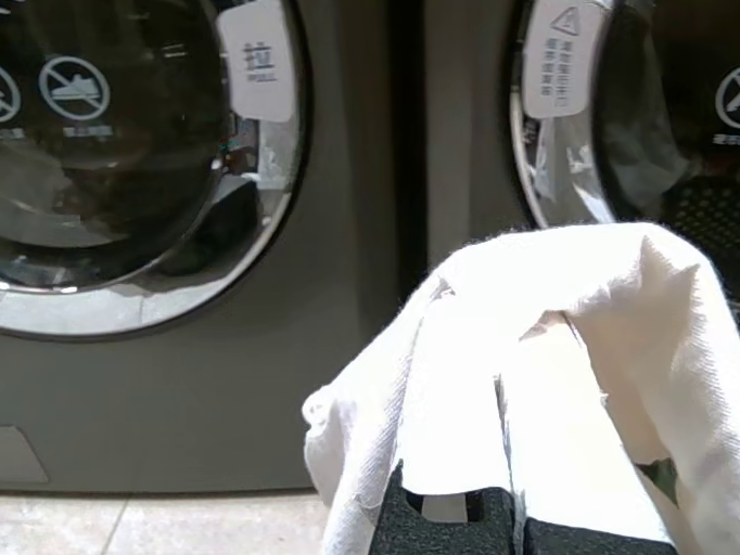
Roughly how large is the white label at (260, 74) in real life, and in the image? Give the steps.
Real span ≈ 9.2 cm
Endpoints: (248, 4), (268, 120)
Span in pixels = √((268 - 248)² + (120 - 4)²) = 118 px
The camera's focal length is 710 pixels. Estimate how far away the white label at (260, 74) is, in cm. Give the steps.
Depth = focal length × real span / span in pixels = 710 × 9.2 / 118 = 55.4 cm
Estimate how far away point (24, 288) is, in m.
0.707
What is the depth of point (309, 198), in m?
0.667
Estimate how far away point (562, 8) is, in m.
0.529
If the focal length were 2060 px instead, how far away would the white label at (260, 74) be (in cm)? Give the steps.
Depth = focal length × real span / span in pixels = 2060 × 9.2 / 118 = 160.6 cm
